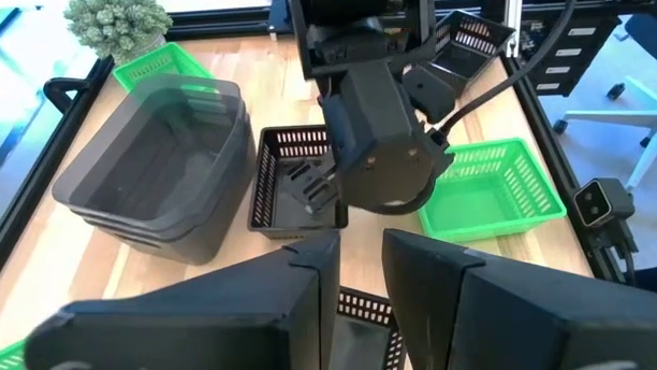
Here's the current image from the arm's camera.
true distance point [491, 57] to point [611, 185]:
280 mm
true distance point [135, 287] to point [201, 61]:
449 mm
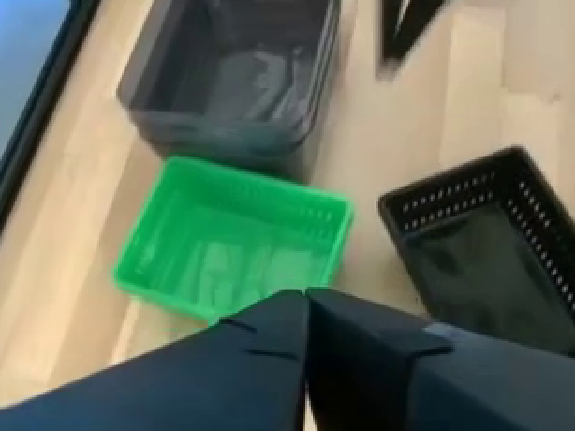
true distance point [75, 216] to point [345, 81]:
288 mm
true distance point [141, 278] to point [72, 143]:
204 mm
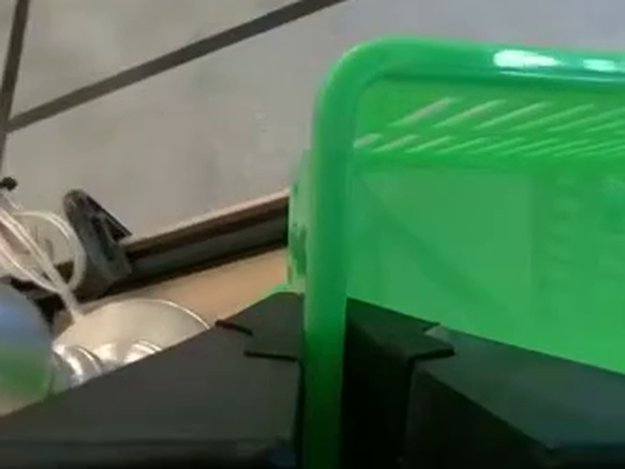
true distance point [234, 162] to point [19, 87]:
979 mm
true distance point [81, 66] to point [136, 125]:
410 mm
